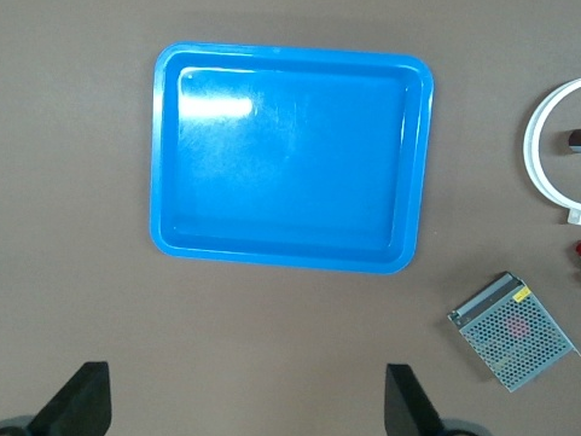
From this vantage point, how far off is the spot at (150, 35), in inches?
Roughly 22.7 inches from the viewpoint.
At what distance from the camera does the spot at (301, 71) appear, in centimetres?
About 57.8 centimetres from the camera.
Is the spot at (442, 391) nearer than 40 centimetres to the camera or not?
No
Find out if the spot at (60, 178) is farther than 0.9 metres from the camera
No
